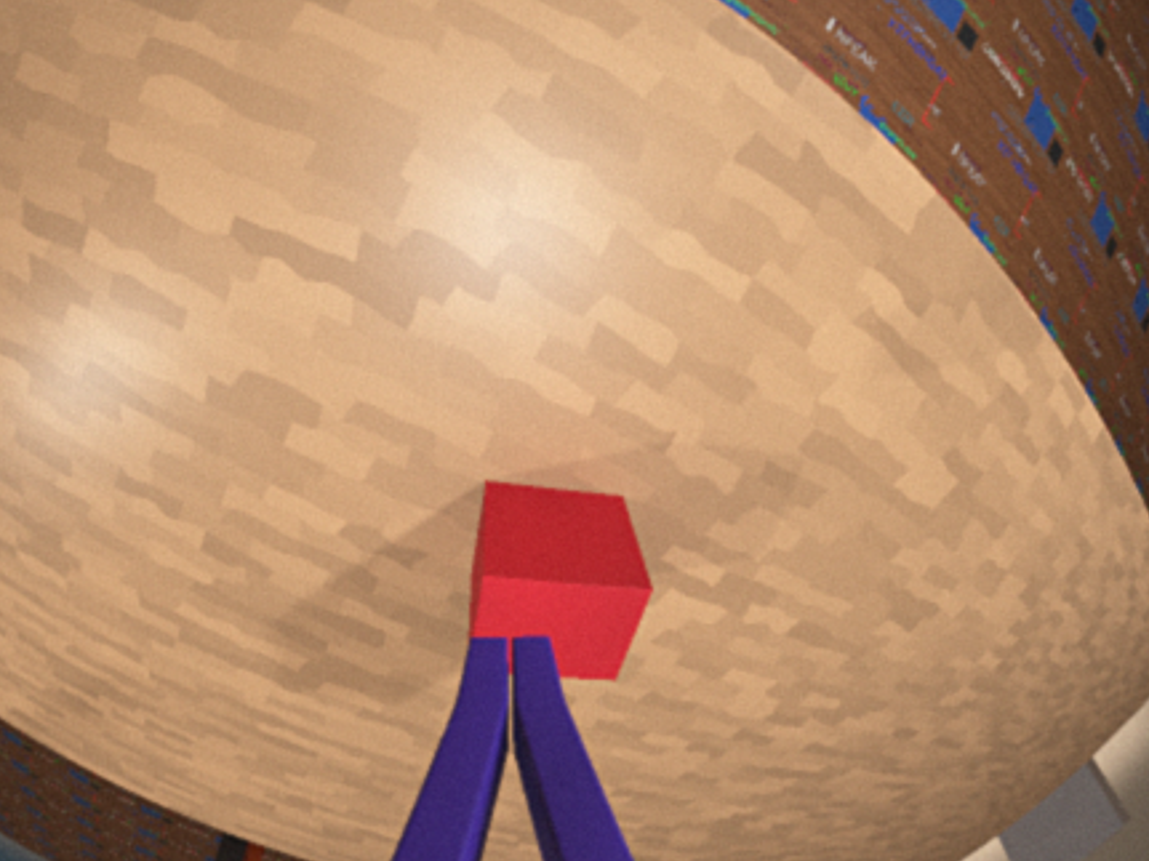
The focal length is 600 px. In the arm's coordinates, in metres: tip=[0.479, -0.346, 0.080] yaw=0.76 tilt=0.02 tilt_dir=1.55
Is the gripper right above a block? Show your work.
Block: at (558, 574)
Spot straight below the gripper: (503, 440)
Offset right in the image ≈ 0.015 m
Offset up in the image ≈ -0.020 m
Image right, in the arm's axes = (cos(yaw), sin(yaw)) = (cos(0.76), sin(0.76)) = (0.725, 0.689)
Image up, in the arm's axes = (-sin(yaw), cos(yaw)) = (-0.689, 0.725)
Move = offset right · image right + offset up · image up = 0.015 · (0.725, 0.689) + (-0.020) · (-0.689, 0.725) = (0.025, -0.004) m
Goal = tip + move = (0.479, -0.346) + (0.025, -0.004) = (0.504, -0.350) m
Length of the move = √(0.025² + (-0.004)²) = 0.025 m
Lined up (within 0.02 m)? 0.025 ≥ 0.02, so no
